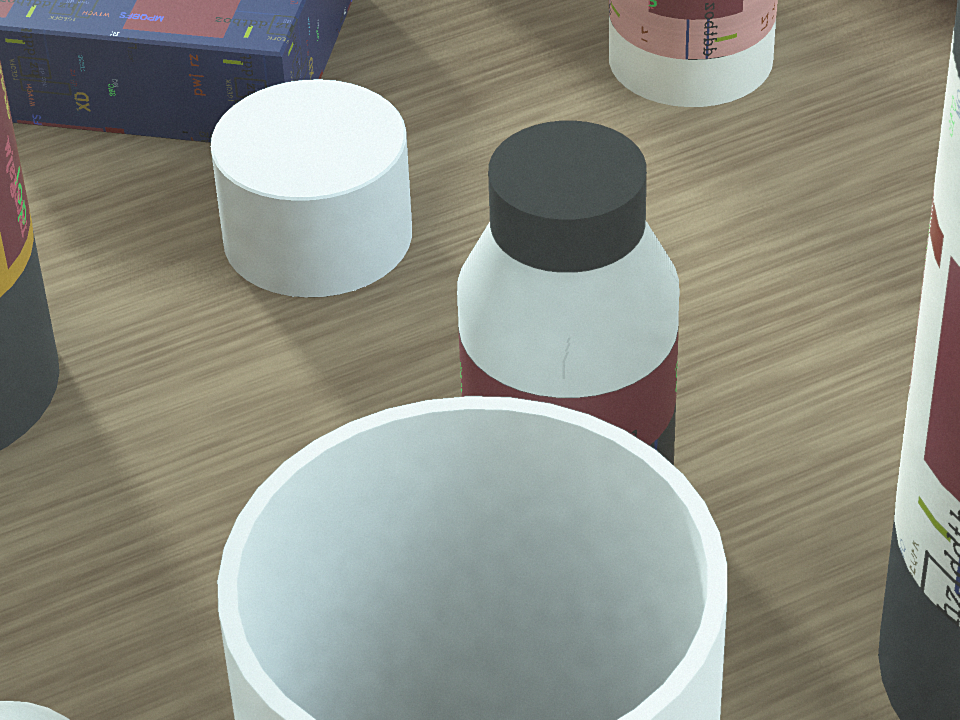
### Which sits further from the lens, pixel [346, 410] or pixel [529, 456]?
pixel [346, 410]

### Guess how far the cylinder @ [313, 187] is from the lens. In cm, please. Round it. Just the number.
57

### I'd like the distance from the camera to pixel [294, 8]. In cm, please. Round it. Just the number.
62

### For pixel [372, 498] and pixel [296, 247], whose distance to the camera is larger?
pixel [296, 247]

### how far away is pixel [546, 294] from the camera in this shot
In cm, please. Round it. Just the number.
47

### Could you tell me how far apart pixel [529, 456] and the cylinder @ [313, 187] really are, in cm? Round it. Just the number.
17

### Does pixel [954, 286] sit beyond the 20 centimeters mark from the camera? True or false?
true

